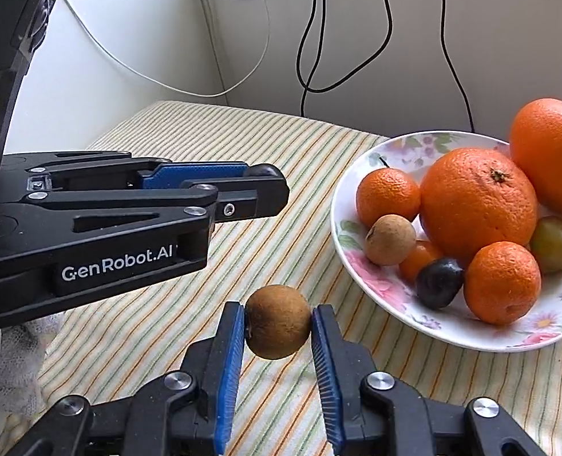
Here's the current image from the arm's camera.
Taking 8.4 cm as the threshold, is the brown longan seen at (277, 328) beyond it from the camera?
Yes.
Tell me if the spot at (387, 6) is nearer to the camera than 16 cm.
No.
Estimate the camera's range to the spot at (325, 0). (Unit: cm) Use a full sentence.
The spot at (325, 0) has a depth from the camera of 35.5 cm.
